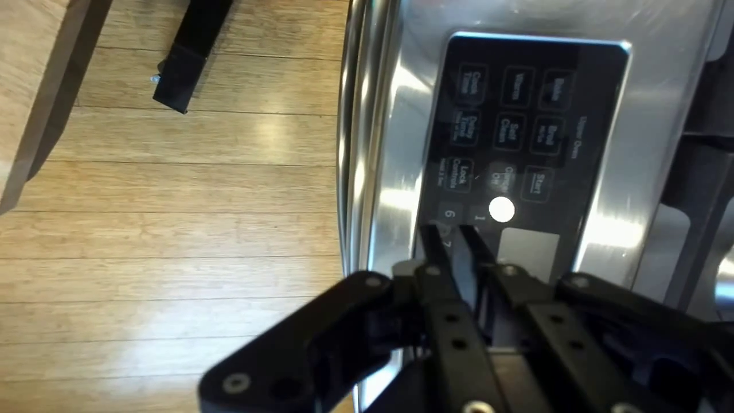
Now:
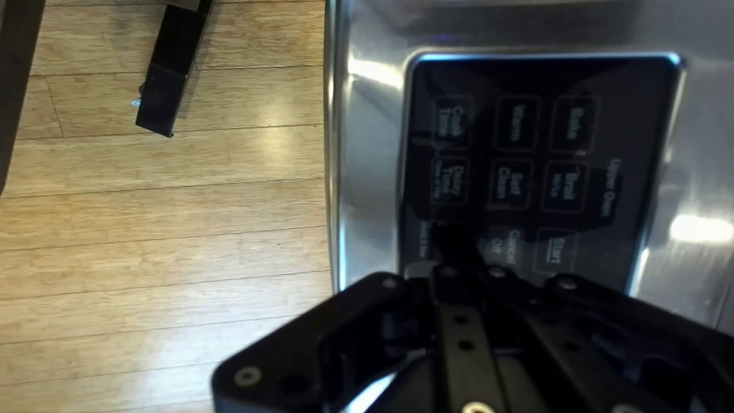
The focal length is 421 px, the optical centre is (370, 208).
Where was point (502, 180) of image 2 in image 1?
[503, 129]
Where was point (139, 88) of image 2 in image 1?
[158, 65]
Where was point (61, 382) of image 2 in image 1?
[49, 346]
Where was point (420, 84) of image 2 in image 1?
[451, 54]
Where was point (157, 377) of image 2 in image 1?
[145, 348]
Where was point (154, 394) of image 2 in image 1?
[139, 364]
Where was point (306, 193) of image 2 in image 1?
[306, 180]
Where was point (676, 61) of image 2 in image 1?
[627, 48]
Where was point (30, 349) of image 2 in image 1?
[22, 311]
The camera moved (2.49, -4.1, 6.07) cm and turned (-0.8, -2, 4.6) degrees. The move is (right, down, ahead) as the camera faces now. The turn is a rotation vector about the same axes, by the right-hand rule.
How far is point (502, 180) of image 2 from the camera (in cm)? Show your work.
In image 1: (503, 129)
Lens distortion: small
With the camera's turn undone = (503, 129) rotated by (0.8, 2, -4.6) degrees = (513, 111)
Shift in y = 111 − 180 = -69 px
Pixels from centre = 111 − 208 = -97 px
Depth = (focal length × move down − pixels from centre × move ahead) / shift = (421 × (-4.1) − (-97) × 6.07) / (-69) = (-1726.1 − (-588.79)) / (-69) = -1137.31 / (-69) = 16.5 cm
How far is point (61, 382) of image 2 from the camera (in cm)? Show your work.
In image 1: (49, 346)
Lens distortion: small
With the camera's turn undone = (49, 346) rotated by (0.8, 2, -4.6) degrees = (84, 360)
Shift in x = 84 − 61 = 23 px
Pixels from centre = 84 − 370 = -286 px
Depth = (focal length × move right − pixels from centre × move ahead) / shift = (421 × 2.49 − (-286) × 6.07) / 23 = (1048.29 − (-1736.02)) / 23 = 2784.31 / 23 = 121.1 cm
